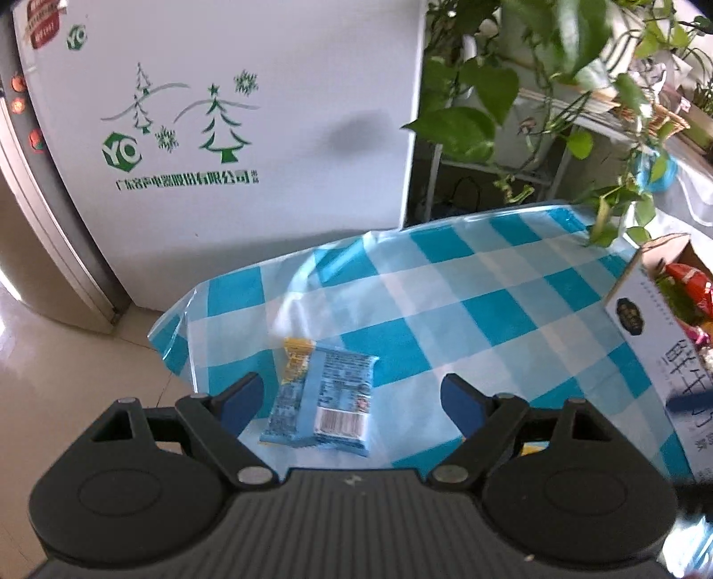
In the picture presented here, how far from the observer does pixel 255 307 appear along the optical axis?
11.31 inches

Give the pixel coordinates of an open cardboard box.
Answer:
[660,339]

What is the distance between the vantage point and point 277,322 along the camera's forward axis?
0.896 ft

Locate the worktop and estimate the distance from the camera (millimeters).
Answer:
[468,285], 305 millimeters

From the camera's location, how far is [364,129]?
272mm

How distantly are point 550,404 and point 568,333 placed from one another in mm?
82

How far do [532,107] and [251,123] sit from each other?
0.901 ft

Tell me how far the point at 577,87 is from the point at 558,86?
0.070 feet

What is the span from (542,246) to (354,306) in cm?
24.6

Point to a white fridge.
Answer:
[268,112]

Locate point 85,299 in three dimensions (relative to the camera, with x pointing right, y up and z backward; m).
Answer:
(-0.514, -0.002, -0.487)

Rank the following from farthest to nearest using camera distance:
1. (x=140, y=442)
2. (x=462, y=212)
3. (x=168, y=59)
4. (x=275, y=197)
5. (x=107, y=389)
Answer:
(x=462, y=212), (x=107, y=389), (x=275, y=197), (x=168, y=59), (x=140, y=442)

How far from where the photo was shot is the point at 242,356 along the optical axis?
252 mm

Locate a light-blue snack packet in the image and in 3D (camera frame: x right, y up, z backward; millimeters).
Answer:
[323, 403], at (-19, -68, -209)

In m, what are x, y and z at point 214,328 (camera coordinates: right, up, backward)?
(-0.121, -0.026, -0.272)

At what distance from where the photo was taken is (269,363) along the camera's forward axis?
0.245 metres

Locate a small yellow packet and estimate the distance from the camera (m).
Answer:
[297, 363], 0.229 m

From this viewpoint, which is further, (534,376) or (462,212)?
(462,212)

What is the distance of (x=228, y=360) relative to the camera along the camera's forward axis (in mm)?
251

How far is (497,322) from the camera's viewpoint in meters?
0.273

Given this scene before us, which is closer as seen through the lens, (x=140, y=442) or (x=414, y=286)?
(x=140, y=442)

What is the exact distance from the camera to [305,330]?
0.883 feet
